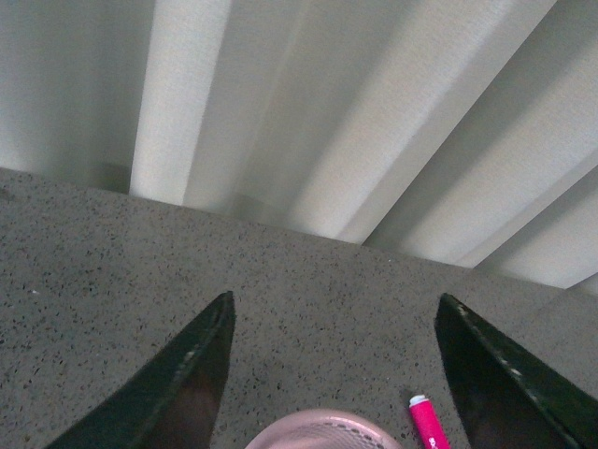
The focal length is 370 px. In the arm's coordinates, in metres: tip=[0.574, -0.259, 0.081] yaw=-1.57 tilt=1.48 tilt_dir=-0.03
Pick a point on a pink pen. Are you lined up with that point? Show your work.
Pink pen: pixel (433, 435)
Going straight down, the gripper lands at: (251, 427)
Gap right in the picture ≈ 0.154 m
Gap up in the picture ≈ 0.060 m, ignoring height (the point only appears below the landing spot because of the viewpoint)
Picture right, in the arm's axes = (cos(yaw), sin(yaw)) = (cos(-1.57), sin(-1.57)) = (0.001, -1.000)
Picture up, in the arm's axes = (-sin(yaw), cos(yaw)) = (1.000, 0.001)
Move = gap right × picture right + gap up × picture up = 0.154 × (0.001, -1.000) + 0.060 × (1.000, 0.001) = (0.060, -0.154) m
Target = tip + move = (0.574, -0.259) + (0.060, -0.154) = (0.634, -0.413) m
Distance to move = √(0.060² + (-0.154)²) = 0.165 m
Lined up (within 0.02 m)? 0.165 ≥ 0.02, so no
